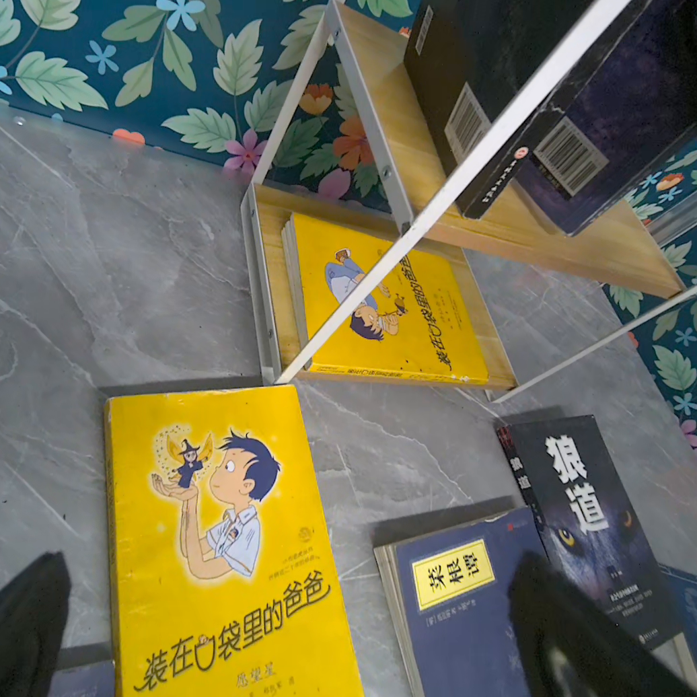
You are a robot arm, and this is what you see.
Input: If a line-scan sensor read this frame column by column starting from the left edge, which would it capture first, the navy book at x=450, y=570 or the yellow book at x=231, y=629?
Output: the yellow book
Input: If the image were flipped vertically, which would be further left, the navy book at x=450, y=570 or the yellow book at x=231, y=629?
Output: the yellow book
